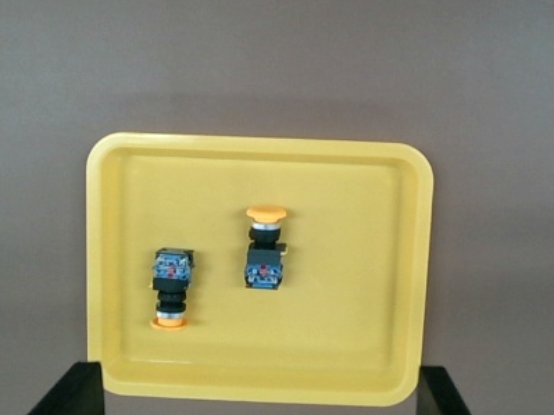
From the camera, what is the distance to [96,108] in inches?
21.40

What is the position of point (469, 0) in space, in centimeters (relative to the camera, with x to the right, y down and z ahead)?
(18.8, -20.2, 50.5)

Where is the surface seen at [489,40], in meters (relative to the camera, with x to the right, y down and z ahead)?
(0.208, -0.163, 0.509)

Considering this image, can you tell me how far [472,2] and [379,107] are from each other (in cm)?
13.6

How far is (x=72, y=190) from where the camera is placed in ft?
1.830

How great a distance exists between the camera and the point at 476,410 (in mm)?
566

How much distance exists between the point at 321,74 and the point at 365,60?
46 millimetres

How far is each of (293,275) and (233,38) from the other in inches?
9.69

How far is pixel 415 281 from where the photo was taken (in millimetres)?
525

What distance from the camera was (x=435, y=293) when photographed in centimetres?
55.0

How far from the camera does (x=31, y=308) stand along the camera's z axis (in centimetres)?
57.9

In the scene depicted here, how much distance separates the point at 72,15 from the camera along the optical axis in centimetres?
53.1

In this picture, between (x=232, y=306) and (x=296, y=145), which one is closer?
(x=296, y=145)

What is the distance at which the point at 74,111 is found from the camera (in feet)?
1.788

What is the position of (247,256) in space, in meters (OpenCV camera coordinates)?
(-0.028, 0.047, 0.527)

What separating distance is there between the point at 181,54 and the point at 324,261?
9.94 inches

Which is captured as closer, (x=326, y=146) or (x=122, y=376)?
(x=326, y=146)

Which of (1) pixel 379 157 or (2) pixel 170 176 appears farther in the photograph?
(2) pixel 170 176

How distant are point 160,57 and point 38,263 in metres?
0.248

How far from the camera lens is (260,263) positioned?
0.527m

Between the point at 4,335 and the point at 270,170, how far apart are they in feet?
1.092
